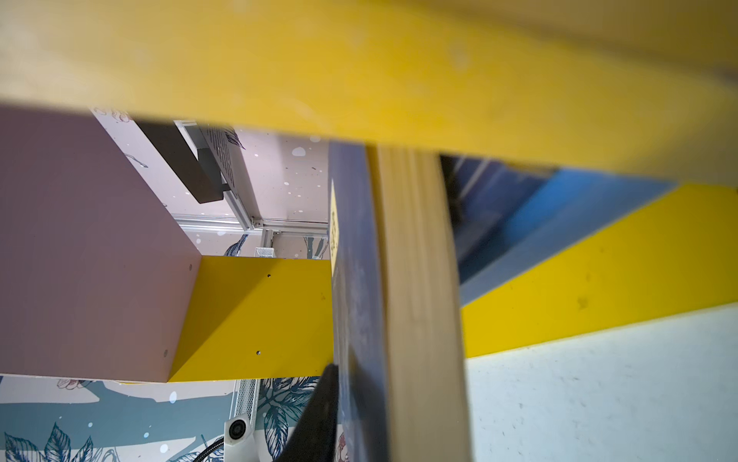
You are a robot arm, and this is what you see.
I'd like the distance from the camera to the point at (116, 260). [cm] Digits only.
28.2
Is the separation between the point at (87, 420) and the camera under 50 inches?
Yes.
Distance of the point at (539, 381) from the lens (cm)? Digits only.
20.9
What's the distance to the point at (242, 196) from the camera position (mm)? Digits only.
756
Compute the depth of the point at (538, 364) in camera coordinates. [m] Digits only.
0.211
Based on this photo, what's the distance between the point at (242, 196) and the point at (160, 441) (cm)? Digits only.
61.9
